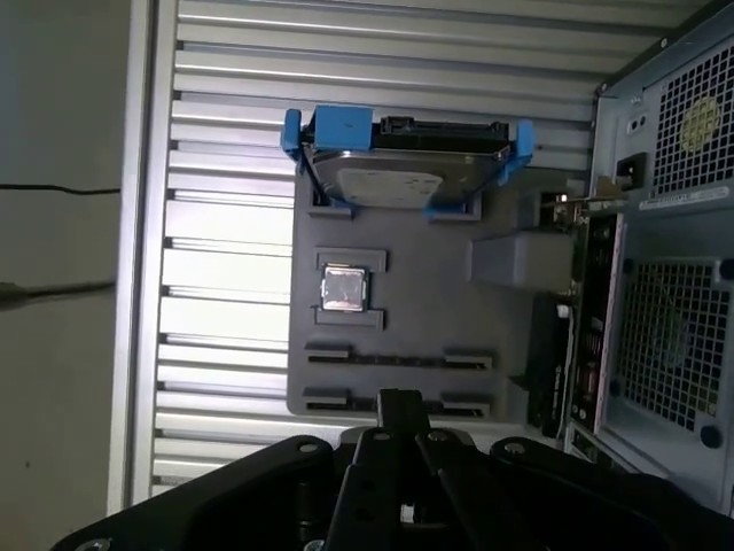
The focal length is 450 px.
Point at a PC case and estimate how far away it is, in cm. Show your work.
Pixel: (654, 361)
Edge pixels: (651, 48), (651, 473)
Size in the image = 473 - 48 = 425 px
Real size ≈ 26.3 cm
Distance from the camera = focal length * real size / size in the image = 450 * 26.3 / 425 = 27.8 cm
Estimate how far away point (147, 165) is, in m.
0.368
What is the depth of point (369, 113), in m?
0.208
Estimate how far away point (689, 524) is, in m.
0.078
